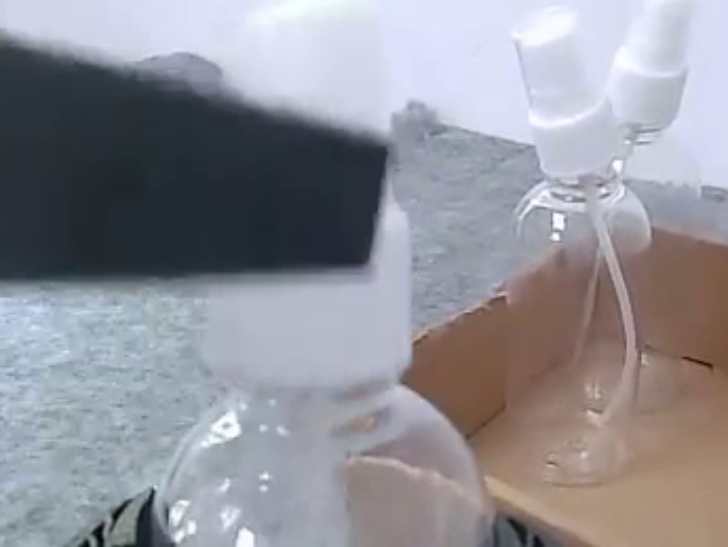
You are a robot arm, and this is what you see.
<question>More than 19 cm between the camera and the spot at <655, 277>? Answer yes or no.</question>
<answer>yes</answer>
<question>So is the spot at <722, 163> further from the camera than 27 cm, would you say? Answer yes or no.</question>
<answer>yes</answer>
<question>What's the camera's distance to the spot at <669, 431>?</question>
<answer>32.7 cm</answer>
<question>distance the spot at <58, 524> and the spot at <722, 163></question>
<answer>36.0 cm</answer>
